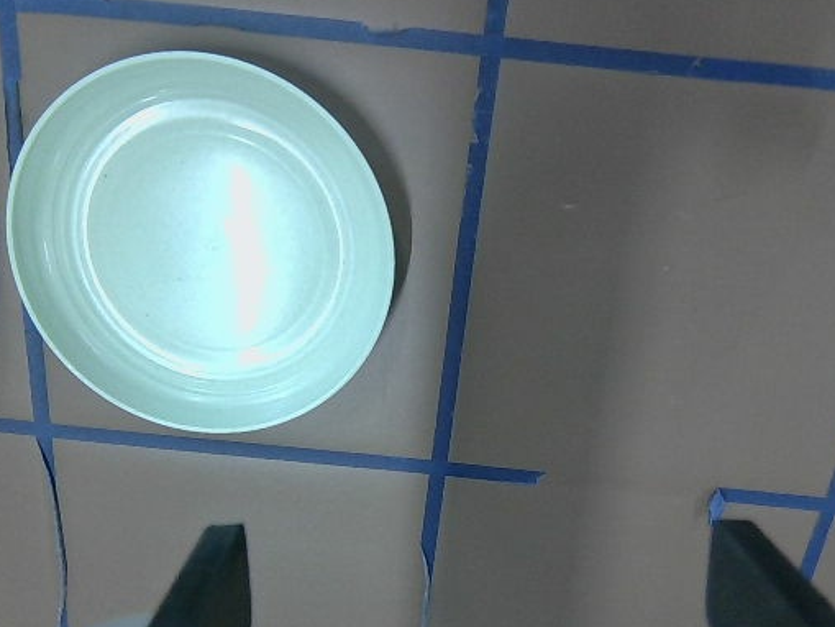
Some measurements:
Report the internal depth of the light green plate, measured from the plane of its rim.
1.8 centimeters.
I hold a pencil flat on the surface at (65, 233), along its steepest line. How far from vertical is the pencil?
70°.
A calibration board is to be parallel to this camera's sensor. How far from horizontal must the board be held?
19°.
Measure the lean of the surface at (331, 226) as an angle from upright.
76°.
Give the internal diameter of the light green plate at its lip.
18.5 centimeters.
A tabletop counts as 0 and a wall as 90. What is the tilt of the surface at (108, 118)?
26°.
